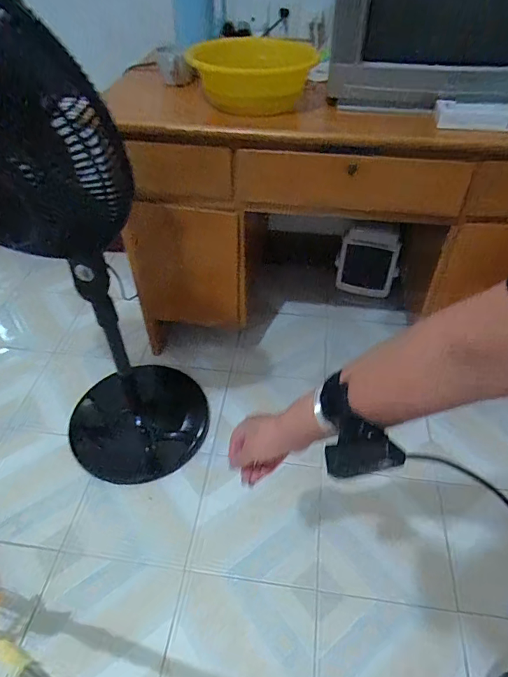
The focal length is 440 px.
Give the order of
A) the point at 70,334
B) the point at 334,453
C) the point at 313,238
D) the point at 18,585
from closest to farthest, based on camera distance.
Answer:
the point at 334,453
the point at 18,585
the point at 70,334
the point at 313,238

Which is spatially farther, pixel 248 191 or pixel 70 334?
pixel 70 334

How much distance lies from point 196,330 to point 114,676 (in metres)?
0.88

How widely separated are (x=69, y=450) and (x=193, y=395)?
1.218ft

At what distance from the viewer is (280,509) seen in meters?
1.10

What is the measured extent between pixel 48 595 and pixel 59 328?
33.39 inches

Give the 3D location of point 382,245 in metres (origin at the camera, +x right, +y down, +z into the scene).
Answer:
(0.456, -0.331, 1.572)

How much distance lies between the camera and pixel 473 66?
0.90 meters

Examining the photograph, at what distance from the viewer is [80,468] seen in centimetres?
118.1

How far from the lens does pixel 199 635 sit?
0.92 metres

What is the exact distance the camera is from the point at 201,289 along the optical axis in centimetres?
130.1

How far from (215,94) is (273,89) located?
5.43 inches

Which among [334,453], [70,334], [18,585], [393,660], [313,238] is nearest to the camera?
[334,453]

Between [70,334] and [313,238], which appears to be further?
[313,238]

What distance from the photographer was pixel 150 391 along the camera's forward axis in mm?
1320

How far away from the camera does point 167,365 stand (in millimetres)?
1451

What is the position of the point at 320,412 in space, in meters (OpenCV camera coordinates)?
(0.068, 0.076, 0.454)

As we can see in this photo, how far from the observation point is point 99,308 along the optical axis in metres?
0.97

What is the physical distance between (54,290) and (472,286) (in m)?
1.41

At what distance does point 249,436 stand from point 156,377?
820 mm

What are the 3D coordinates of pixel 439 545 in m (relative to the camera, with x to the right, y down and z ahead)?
(0.440, 0.492, 1.051)

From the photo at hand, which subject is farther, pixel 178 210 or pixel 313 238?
pixel 313 238

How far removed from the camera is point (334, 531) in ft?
3.52
